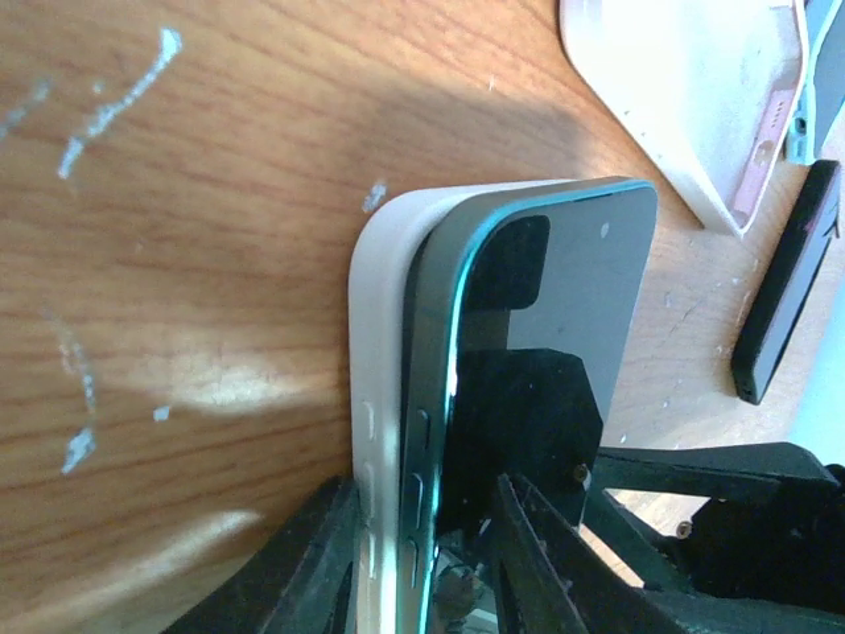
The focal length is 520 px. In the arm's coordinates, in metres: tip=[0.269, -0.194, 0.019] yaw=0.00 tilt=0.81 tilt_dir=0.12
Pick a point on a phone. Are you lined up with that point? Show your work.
Phone: at (523, 271)
Where the gripper would land if it went straight down: (425, 507)
Gap right in the picture ≈ 0.011 m
Gap up in the picture ≈ 0.044 m
Picture right, in the arm's axes = (cos(yaw), sin(yaw)) = (cos(0.00), sin(0.00)) = (1.000, 0.000)
Picture up, in the arm's axes = (-sin(yaw), cos(yaw)) = (0.000, 1.000)
Move = gap right × picture right + gap up × picture up = 0.011 × (1.000, 0.000) + 0.044 × (0.000, 1.000) = (0.011, 0.044) m
Target = tip + move = (0.269, -0.194) + (0.011, 0.044) = (0.280, -0.150) m
Length of the move = √(0.011² + 0.044²) = 0.045 m
Lined up (within 0.02 m)? 0.045 ≥ 0.02, so no
